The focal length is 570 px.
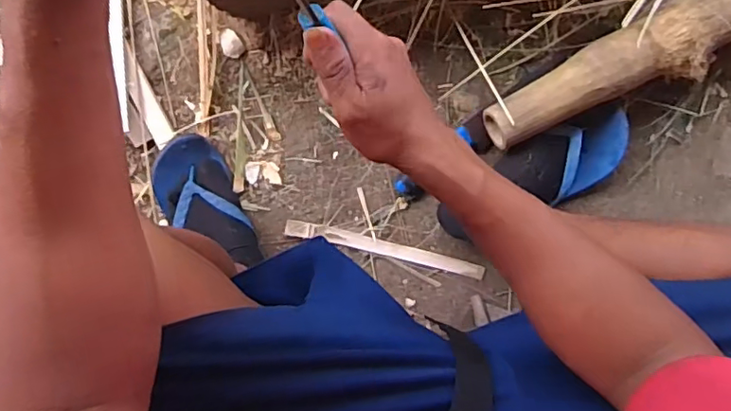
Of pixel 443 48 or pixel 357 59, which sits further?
pixel 443 48

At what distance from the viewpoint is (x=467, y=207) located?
40.6 cm

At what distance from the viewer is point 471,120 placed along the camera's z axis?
2.632 ft

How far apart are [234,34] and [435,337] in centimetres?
49.5

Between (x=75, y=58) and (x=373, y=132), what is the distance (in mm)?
196

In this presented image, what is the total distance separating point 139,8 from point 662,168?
77.3cm

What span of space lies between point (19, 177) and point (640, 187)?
0.814 m

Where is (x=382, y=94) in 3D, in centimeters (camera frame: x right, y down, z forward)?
(1.1, -7.4, 37.5)

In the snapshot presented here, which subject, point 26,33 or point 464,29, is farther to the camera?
point 464,29

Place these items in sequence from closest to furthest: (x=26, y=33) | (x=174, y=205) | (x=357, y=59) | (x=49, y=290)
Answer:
1. (x=26, y=33)
2. (x=49, y=290)
3. (x=357, y=59)
4. (x=174, y=205)

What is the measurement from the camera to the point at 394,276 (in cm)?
82.6

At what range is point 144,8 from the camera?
0.755 meters

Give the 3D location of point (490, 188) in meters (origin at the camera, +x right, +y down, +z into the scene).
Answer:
(0.088, -0.012, 0.403)

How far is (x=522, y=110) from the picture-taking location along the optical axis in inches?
28.33

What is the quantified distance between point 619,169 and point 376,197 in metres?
0.366

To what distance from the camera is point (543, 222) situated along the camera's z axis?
0.406 metres

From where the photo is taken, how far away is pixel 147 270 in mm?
307

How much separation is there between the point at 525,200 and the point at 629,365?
13.8cm

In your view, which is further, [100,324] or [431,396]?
[431,396]

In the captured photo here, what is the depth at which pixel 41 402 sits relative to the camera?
0.864ft

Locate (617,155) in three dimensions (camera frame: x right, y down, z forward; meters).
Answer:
(0.356, -0.070, 0.802)

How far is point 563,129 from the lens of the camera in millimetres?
777

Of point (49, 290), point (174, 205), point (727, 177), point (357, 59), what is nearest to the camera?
point (49, 290)
